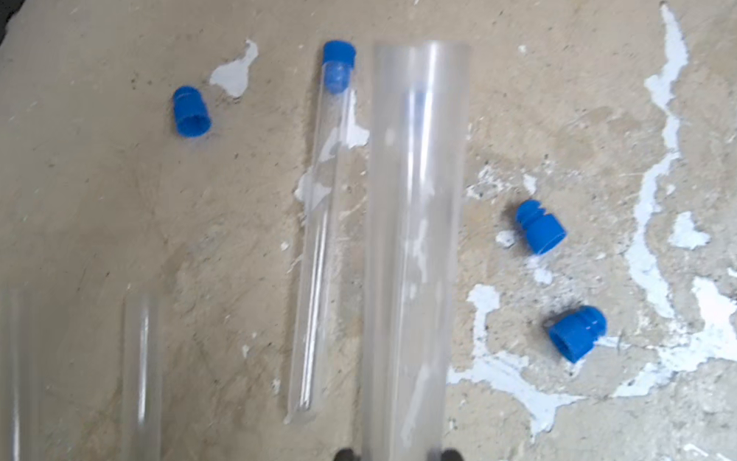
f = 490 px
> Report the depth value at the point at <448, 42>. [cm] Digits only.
24.2
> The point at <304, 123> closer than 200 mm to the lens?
no
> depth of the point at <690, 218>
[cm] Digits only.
21.1
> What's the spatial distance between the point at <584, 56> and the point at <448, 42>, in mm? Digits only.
66
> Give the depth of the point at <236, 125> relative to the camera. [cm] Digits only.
24.9
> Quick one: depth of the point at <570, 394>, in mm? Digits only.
204
